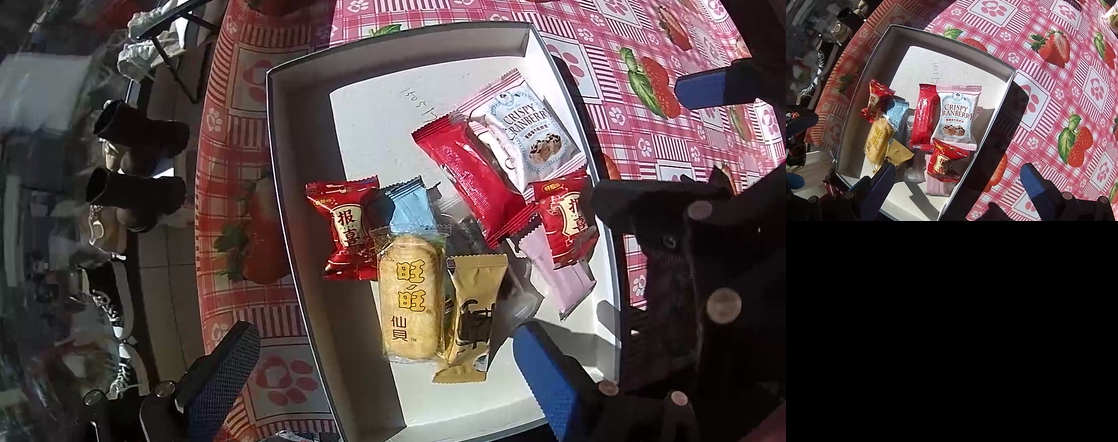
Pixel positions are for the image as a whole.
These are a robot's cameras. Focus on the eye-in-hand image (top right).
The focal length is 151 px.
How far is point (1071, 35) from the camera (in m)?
0.22
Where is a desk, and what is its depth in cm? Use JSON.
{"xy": [1066, 80], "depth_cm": 22.5}
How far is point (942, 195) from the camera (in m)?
0.23
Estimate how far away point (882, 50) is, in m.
0.23
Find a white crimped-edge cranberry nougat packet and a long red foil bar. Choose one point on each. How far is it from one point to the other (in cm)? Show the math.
White crimped-edge cranberry nougat packet: at (957, 118), depth ≈ 19.4 cm
Long red foil bar: at (924, 117), depth ≈ 21.3 cm
Gap across the image ≈ 4.8 cm
Depth gap = 21.3 - 19.4 = 1.9 cm
Total distance = sqrt(gap across the image^2 + depth gap^2) = sqrt(4.8^2 + 1.9^2) = 5.2 cm
